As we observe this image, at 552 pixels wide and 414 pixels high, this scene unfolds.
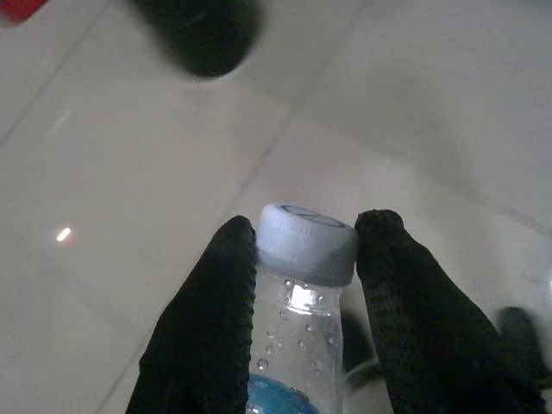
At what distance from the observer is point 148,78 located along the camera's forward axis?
0.823 metres

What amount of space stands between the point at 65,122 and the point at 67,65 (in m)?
0.147

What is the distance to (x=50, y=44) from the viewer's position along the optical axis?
87.5 centimetres

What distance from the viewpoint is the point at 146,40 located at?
0.840 metres

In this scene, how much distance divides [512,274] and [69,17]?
113.9 centimetres

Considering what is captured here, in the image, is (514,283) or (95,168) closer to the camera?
(514,283)

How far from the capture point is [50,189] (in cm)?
81.2

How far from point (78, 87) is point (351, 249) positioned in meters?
0.949

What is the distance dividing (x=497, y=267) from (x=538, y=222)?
107mm

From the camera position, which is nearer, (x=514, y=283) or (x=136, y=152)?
(x=514, y=283)

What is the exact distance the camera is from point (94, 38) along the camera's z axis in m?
0.859

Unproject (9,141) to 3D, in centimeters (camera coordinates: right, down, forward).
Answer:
(-65.9, -15.9, 84.6)

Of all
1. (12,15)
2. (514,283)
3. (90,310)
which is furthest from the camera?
(12,15)

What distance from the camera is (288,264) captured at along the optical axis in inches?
3.67

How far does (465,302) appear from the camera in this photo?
0.231ft

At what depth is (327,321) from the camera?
100mm

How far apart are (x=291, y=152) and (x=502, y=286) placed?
1.456 feet

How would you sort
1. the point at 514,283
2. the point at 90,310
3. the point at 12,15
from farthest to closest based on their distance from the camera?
the point at 12,15 > the point at 90,310 > the point at 514,283

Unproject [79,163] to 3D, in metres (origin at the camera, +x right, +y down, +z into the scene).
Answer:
(-0.465, -0.100, 0.810)

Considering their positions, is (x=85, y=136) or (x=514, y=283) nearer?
(x=514, y=283)

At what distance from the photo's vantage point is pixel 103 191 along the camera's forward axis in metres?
0.793

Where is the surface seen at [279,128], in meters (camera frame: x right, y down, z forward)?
(-0.001, -0.164, 0.737)

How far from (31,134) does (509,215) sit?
104.3 cm
